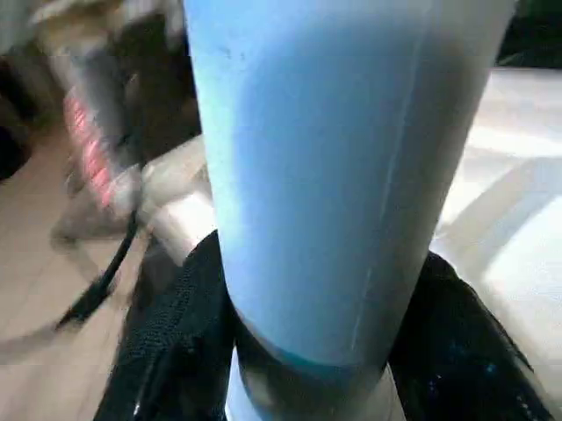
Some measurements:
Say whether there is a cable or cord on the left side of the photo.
Yes, a dark cord runs down the left side.
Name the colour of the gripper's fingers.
Black
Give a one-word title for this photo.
Grasp
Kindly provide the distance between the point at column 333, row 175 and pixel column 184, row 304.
Between the point at column 333, row 175 and pixel column 184, row 304, the distance is 4.2 cm.
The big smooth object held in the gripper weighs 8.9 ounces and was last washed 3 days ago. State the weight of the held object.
8.9 ounces
